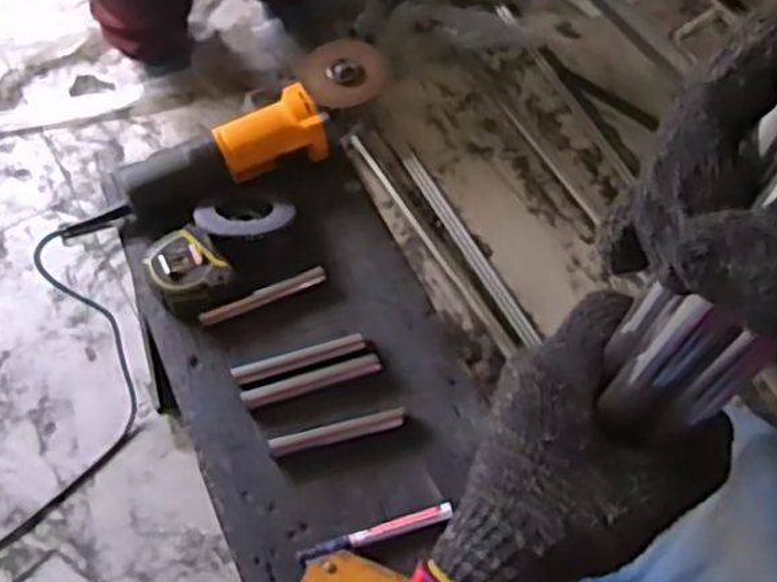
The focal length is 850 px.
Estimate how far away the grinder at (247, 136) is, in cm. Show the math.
Opposite edges: (66, 240), (379, 49)
Actual size across the line of sight ≈ 37.3 cm
Apparent size = √((379 − 66)² + (240 − 49)²) = 367 px
Depth = focal length × actual size ÷ apparent size = 850 × 37.3 ÷ 367 = 86.4 cm
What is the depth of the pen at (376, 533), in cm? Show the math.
Opposite edges: (300, 562), (454, 511)
Actual size across the line of sight ≈ 13.2 cm
Apparent size = √((454 − 300)² + (562 − 511)²) = 162 px
Depth = focal length × actual size ÷ apparent size = 850 × 13.2 ÷ 162 = 69.3 cm
